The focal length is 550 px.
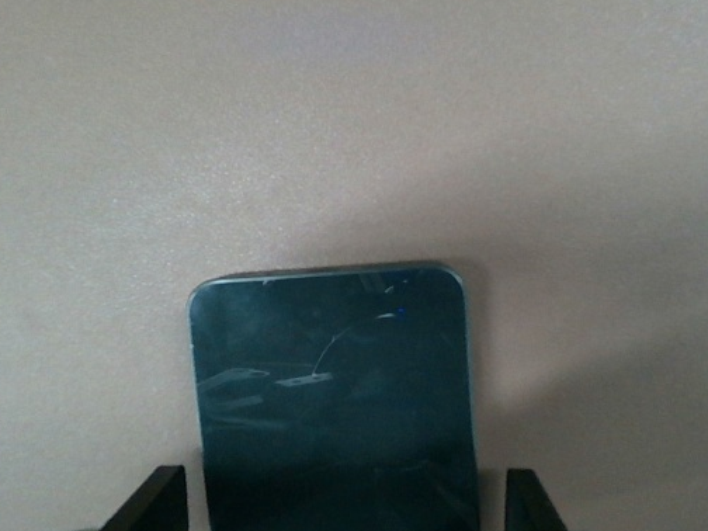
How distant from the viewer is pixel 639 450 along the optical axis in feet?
0.485

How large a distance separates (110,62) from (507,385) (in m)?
0.146

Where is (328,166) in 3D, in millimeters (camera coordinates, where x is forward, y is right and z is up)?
(155, -7, 28)

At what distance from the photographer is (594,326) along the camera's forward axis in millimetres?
148

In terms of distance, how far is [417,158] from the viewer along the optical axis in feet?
0.497

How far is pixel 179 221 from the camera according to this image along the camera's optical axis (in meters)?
0.161

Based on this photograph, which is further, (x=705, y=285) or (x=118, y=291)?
(x=118, y=291)

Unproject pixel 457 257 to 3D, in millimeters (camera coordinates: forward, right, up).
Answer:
(152, 29, 2)

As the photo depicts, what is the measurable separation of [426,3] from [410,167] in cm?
4.5

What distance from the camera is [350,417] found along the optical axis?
14.7 centimetres

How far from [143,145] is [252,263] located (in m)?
0.046

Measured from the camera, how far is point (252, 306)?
14.9 cm

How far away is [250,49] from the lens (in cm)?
15.6

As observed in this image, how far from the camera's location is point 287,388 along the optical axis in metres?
0.149

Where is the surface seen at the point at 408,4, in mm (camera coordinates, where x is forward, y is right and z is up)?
(150, 15, 71)

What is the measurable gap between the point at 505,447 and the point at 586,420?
24mm

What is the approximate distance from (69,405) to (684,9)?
0.683 ft

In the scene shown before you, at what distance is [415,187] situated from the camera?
0.152m

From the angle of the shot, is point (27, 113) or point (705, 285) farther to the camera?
point (27, 113)
